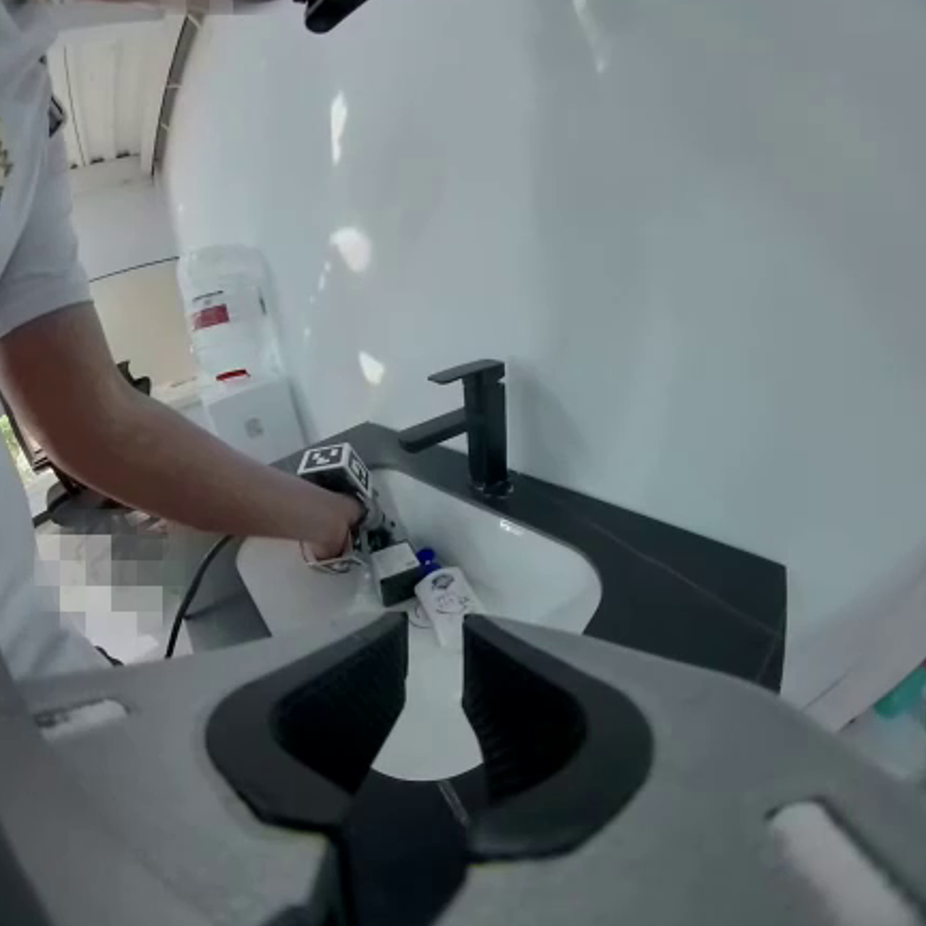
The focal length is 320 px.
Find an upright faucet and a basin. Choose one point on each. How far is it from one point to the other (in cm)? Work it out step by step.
Upright faucet: at (480, 428), depth ≈ 43.4 cm
Basin: at (529, 565), depth ≈ 39.9 cm
Difference across the image ≈ 19.0 cm
Depth difference = 43.4 − 39.9 = 3.5 cm
Total distance = √(difference across the image² + depth difference²) = √(19.0² + 3.5²) = 19.3 cm
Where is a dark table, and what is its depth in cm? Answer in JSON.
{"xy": [689, 565], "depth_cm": 29.5}
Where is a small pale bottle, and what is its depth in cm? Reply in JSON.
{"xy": [441, 589], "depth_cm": 42.6}
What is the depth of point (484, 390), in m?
0.408
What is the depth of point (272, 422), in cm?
104.3
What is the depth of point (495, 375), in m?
0.410
